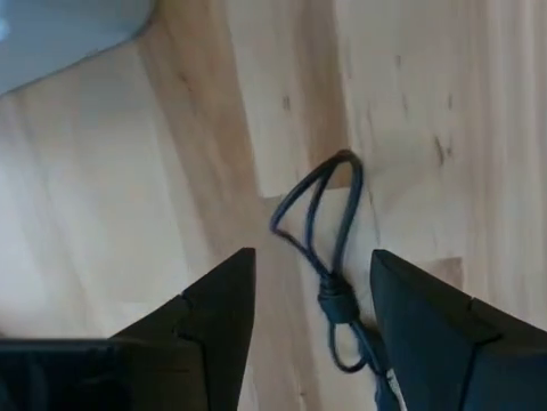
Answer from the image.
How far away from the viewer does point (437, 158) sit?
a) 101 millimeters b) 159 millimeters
b) 159 millimeters

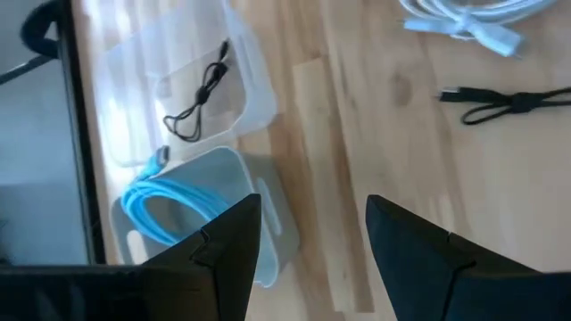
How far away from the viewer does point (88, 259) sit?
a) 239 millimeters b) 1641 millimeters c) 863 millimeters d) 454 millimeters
d) 454 millimeters

